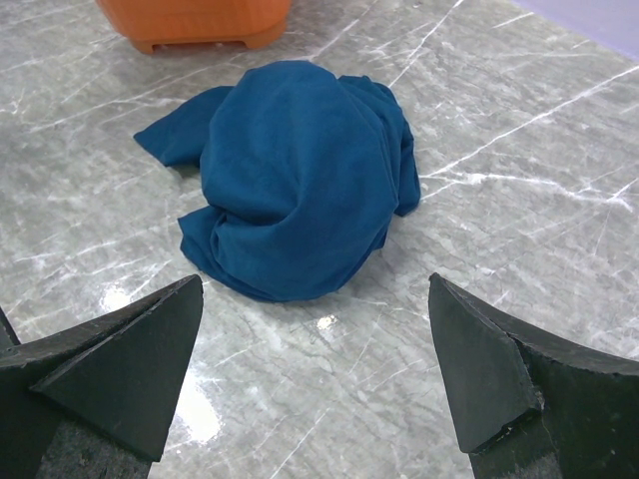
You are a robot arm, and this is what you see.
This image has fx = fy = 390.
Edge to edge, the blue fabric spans 9.4 inches.
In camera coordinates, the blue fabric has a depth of 11.3 inches.
